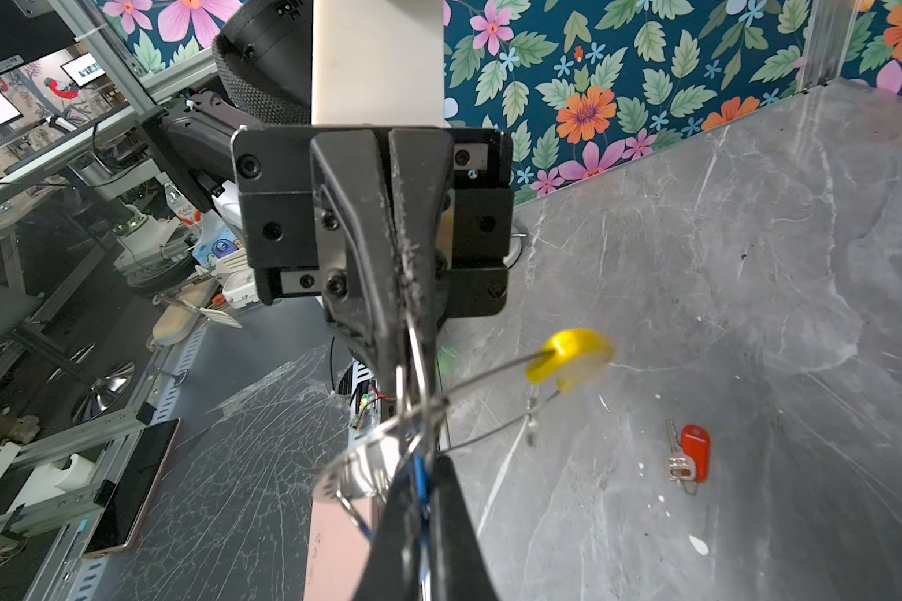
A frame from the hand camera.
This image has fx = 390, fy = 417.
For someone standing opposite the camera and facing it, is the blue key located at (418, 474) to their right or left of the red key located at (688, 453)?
right
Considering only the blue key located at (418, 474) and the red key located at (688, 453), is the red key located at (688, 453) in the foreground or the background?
the background
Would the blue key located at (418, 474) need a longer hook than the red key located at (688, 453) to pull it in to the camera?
no
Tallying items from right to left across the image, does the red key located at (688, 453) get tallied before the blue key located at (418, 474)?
yes
